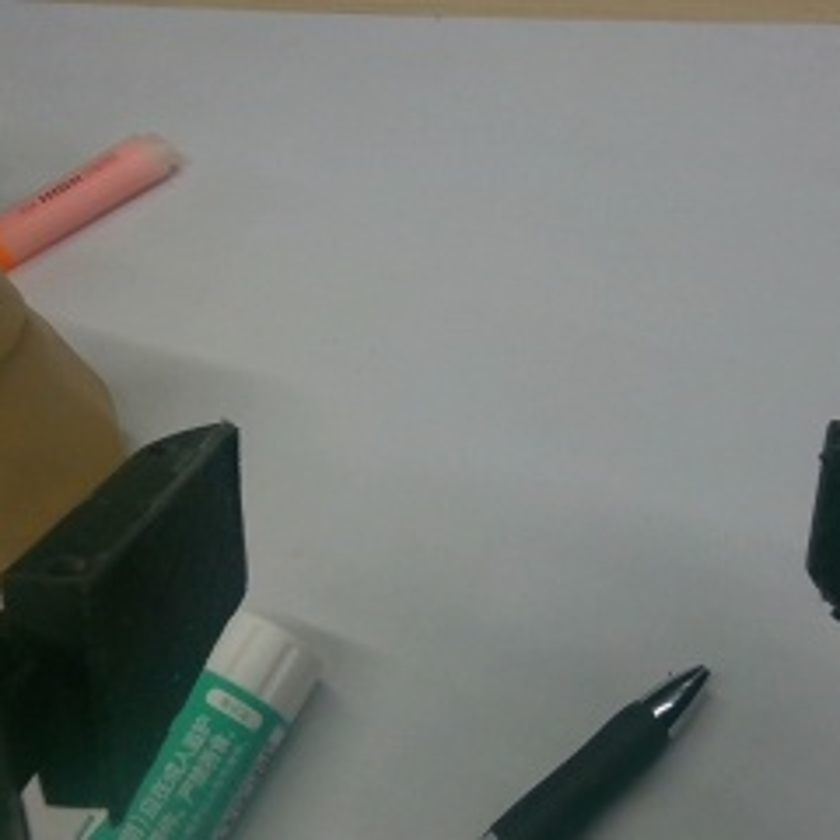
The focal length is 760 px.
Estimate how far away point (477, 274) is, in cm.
25.9
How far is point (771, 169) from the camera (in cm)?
27.0
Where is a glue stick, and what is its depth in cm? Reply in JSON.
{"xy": [229, 729], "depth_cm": 15.0}
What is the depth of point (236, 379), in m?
0.25
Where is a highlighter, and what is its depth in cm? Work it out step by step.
Position in the image: (141, 162)
Opposite edges: (63, 175), (90, 223)
Size in pixels = sqrt((90 - 63)**2 + (223 - 175)**2) = 55 px
Actual size ~ 2.3 cm
Depth = focal length * actual size / size in pixels = 760 * 2.3 / 55 = 31.8 cm
